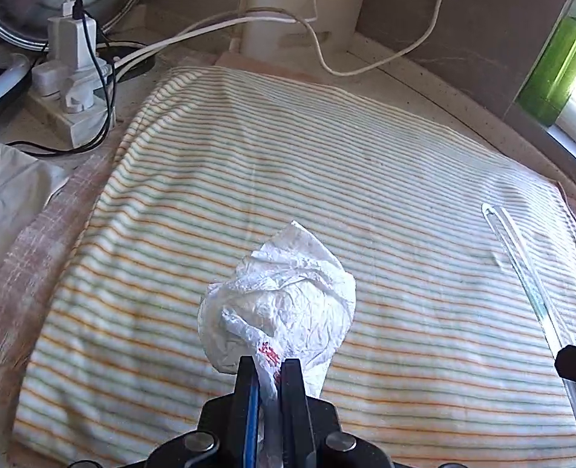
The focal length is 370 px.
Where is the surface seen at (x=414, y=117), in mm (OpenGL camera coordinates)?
(181, 170, -495)

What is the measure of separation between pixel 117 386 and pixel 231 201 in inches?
6.66

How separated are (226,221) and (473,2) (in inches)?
22.05

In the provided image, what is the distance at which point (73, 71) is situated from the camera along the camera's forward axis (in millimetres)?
326

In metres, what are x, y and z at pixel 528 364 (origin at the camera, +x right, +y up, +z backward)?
(0.207, -0.103, -0.255)

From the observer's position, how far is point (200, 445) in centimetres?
7.0

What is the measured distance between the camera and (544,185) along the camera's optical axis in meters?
0.485

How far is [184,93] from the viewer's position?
0.400 m

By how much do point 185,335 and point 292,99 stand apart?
1.088ft

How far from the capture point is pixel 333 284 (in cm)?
14.4

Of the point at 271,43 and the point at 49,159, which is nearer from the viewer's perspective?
the point at 49,159

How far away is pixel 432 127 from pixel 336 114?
156 mm

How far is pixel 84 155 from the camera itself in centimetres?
31.6

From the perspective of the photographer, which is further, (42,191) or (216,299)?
(42,191)

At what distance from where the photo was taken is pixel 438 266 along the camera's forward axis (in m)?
0.311

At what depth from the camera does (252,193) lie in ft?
1.024

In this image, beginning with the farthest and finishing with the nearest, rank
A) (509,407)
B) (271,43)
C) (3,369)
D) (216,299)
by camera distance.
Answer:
1. (271,43)
2. (509,407)
3. (3,369)
4. (216,299)

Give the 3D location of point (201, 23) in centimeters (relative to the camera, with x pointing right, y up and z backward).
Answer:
(-12.2, 31.9, -48.6)

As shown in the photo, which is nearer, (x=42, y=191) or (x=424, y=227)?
(x=42, y=191)

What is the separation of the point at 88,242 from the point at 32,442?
5.52 inches

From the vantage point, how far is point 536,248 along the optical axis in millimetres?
374

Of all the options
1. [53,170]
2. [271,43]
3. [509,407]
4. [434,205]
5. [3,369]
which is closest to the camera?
[3,369]

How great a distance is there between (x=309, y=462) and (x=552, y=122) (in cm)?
70.0
